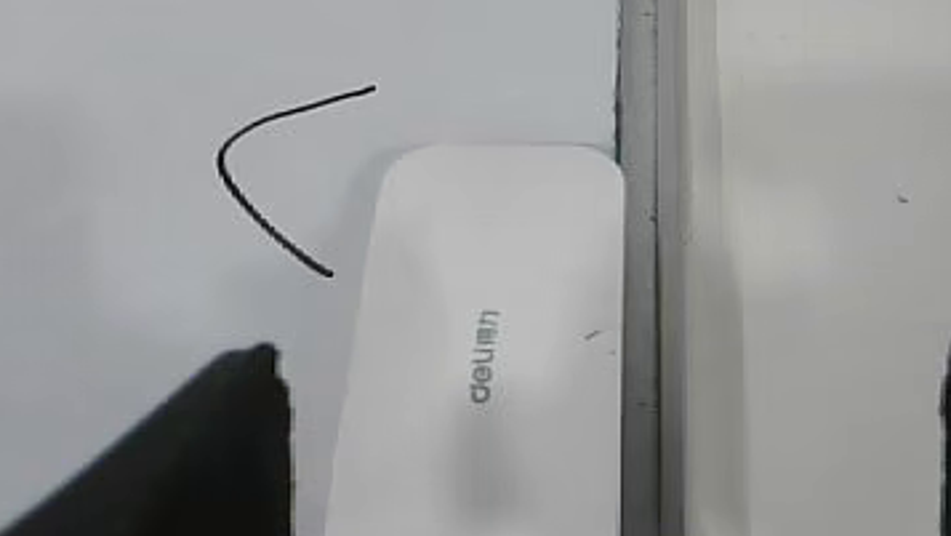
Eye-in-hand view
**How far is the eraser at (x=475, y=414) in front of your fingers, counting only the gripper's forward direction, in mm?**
The eraser at (x=475, y=414) is 131 millimetres ahead.

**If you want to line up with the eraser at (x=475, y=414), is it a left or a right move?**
Left, I think.

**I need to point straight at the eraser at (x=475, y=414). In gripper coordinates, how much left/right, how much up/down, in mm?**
It's 26 millimetres to the left and 92 millimetres down in the gripper's frame.

